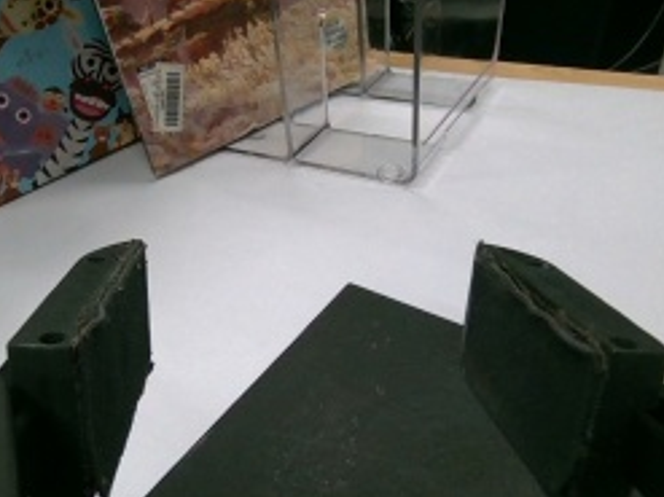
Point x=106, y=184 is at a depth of 14.3 in.
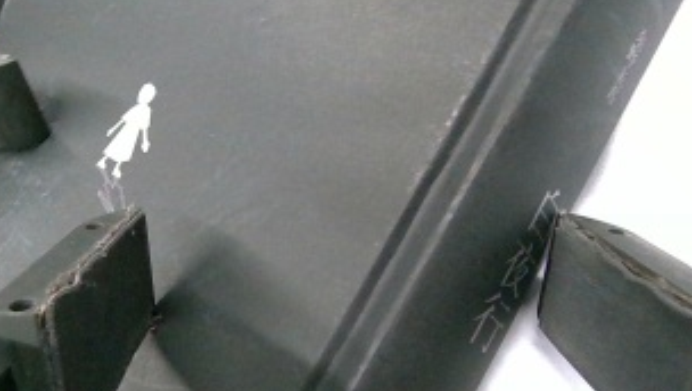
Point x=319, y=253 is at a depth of 3.6 in.
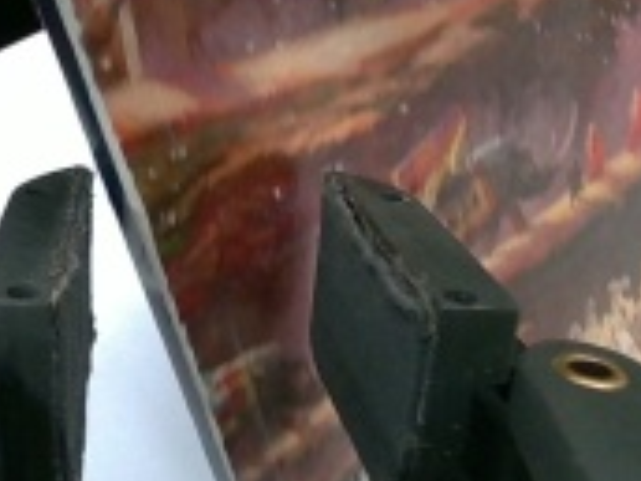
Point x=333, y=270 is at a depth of 3.7 in.
